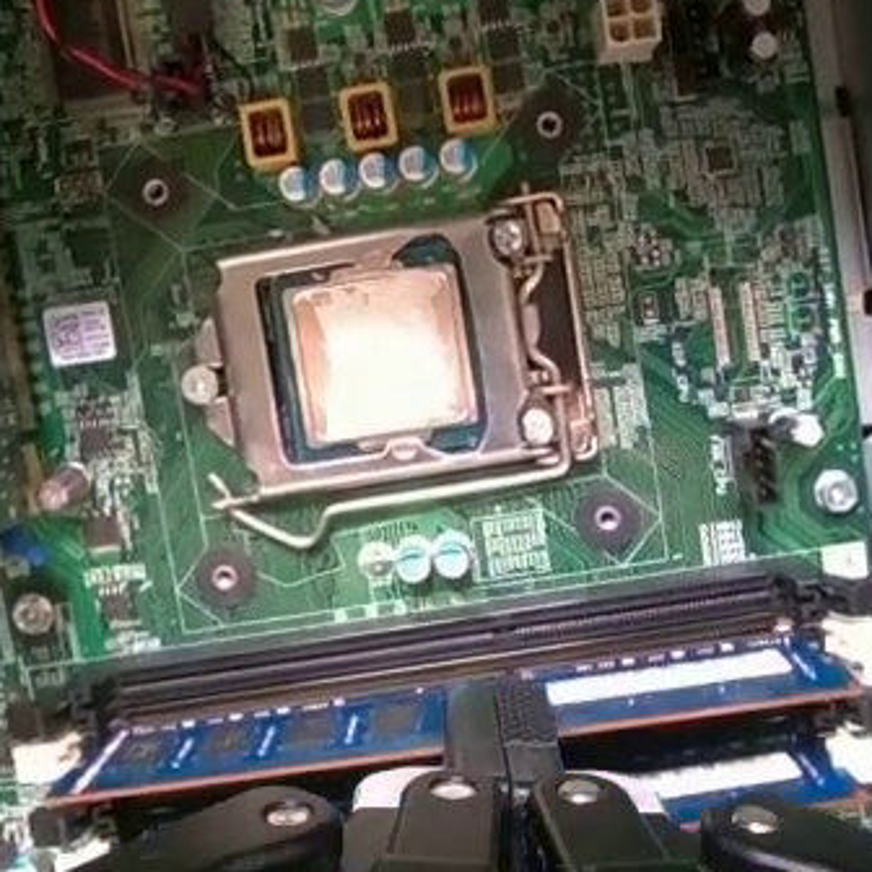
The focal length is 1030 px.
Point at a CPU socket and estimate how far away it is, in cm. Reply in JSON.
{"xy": [406, 364], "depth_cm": 19.1}
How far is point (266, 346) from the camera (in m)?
0.192
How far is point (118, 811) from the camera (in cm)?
17.0
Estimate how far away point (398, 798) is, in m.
0.125
